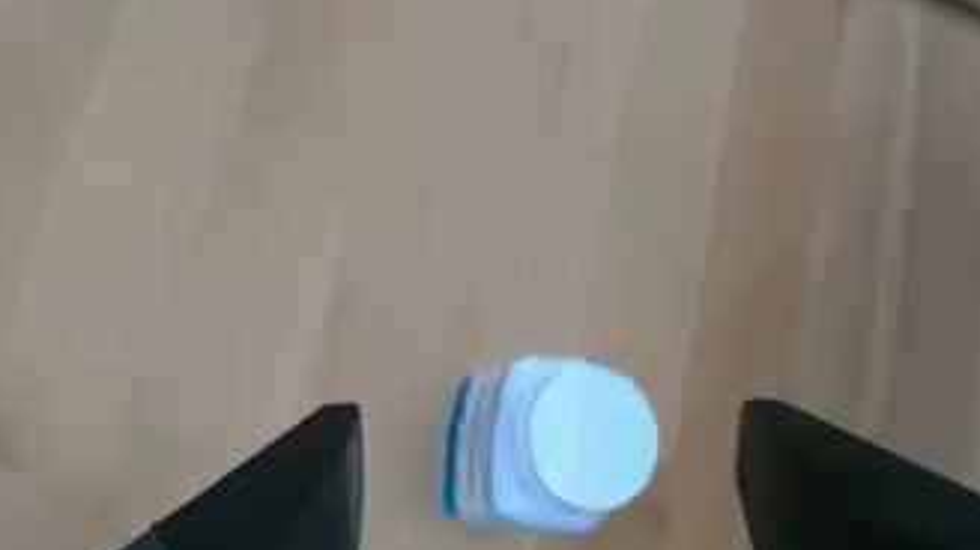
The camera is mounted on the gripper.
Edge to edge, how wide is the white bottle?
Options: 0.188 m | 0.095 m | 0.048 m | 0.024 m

0.048 m

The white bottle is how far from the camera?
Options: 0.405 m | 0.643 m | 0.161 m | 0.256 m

0.256 m

